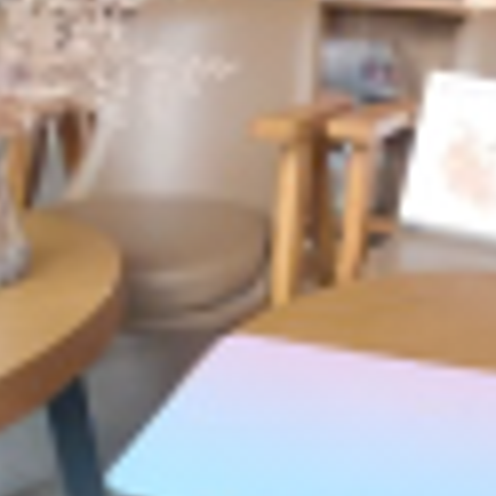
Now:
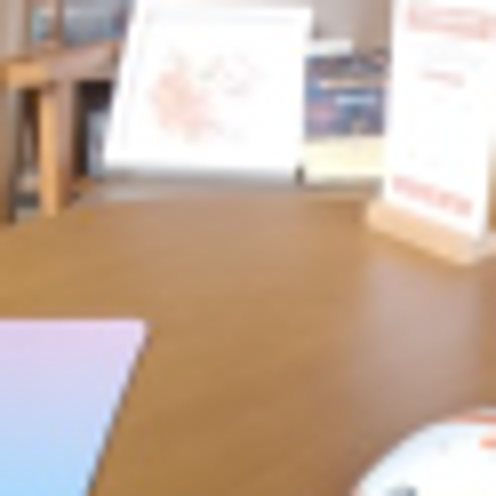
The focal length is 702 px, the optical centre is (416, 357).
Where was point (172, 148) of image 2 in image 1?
[460, 211]
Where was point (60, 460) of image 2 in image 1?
out of view
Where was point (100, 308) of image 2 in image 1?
out of view
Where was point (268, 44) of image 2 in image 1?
out of view
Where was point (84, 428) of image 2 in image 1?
out of view
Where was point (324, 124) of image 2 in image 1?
out of view
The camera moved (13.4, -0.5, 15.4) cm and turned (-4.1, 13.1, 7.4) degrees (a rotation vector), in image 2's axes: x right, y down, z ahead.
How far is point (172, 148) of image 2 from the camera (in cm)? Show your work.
Same point in image 1: (460, 211)
Lens distortion: too large to triangulate
Depth ~ 94.0 cm
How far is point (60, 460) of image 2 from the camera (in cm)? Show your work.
Same point in image 1: out of view, so can't triangulate
Depth ~ 28.2 cm
